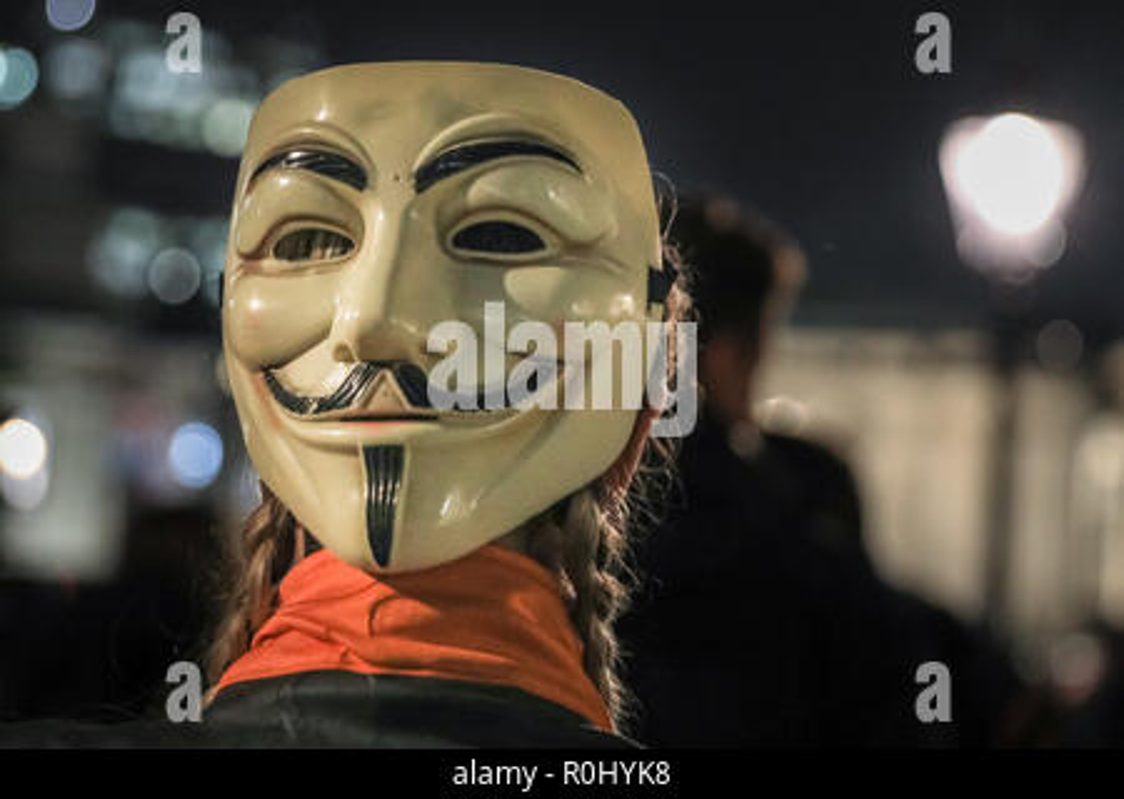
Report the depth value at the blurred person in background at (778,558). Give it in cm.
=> It's roughly 244.4 cm from the lens.
